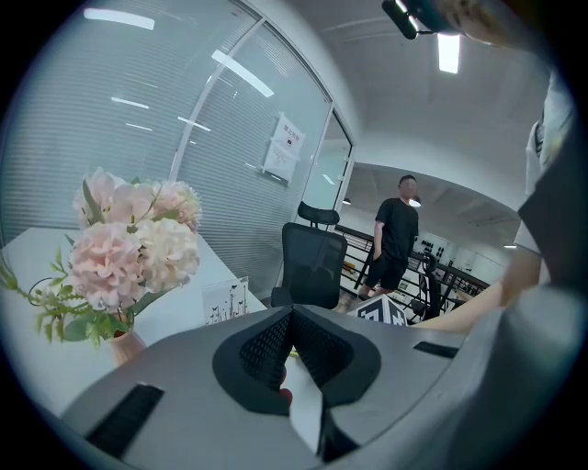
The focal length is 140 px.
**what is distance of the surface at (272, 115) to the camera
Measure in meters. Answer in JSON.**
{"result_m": 0.815}

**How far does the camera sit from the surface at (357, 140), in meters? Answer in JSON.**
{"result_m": 1.907}

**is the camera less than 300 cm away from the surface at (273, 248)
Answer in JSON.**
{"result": true}

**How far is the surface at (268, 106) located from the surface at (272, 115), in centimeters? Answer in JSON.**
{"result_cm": 6.6}

